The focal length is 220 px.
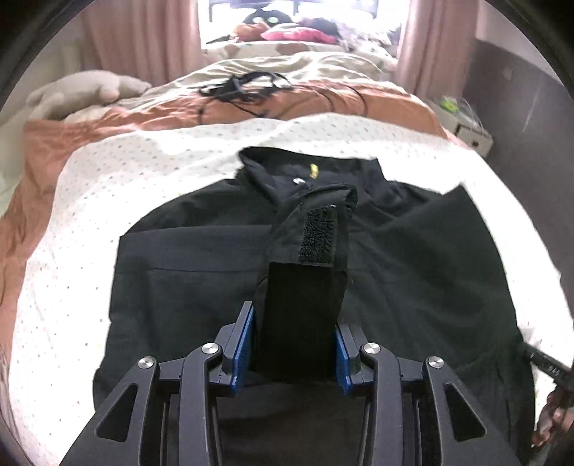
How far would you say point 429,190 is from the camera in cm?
33.9

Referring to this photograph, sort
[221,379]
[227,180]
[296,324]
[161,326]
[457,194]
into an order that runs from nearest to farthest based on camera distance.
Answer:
1. [221,379]
2. [296,324]
3. [161,326]
4. [457,194]
5. [227,180]

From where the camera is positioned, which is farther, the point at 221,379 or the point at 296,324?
the point at 296,324

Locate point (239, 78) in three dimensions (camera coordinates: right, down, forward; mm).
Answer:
(-127, -437, 426)

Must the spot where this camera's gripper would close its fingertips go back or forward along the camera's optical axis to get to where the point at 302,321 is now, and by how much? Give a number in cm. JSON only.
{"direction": "back", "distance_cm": 4.1}

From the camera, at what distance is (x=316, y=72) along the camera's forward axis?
1.814 ft

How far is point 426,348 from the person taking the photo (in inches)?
7.24

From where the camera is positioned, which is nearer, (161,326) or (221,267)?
(161,326)

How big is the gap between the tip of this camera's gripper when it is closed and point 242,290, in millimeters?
103

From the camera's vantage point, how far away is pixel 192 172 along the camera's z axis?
35.8cm

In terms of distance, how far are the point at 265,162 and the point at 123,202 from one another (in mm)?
278

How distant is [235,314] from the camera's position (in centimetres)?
20.7

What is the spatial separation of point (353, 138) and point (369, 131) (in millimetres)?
53

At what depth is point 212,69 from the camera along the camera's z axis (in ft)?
2.111

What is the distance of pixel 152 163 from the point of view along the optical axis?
0.369 meters

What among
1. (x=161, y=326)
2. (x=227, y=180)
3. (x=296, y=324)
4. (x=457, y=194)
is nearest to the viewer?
(x=296, y=324)

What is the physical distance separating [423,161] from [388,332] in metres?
0.406

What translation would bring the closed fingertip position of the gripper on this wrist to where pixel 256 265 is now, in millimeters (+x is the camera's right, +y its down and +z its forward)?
(-35, -17, 108)

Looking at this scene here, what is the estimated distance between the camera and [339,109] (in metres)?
0.425

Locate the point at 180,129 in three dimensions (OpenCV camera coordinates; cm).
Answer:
(-24.2, -26.7, 39.5)

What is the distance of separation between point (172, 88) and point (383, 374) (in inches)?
39.97

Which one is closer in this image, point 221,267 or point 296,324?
point 296,324

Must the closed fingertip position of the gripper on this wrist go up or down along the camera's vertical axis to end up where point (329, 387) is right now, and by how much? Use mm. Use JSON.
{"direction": "down", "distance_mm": 90}

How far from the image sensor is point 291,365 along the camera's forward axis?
88mm

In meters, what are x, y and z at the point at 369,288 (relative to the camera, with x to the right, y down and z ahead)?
(0.088, 0.042, 0.228)

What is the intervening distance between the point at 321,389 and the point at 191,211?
26.8 centimetres

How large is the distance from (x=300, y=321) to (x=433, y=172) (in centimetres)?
47.4
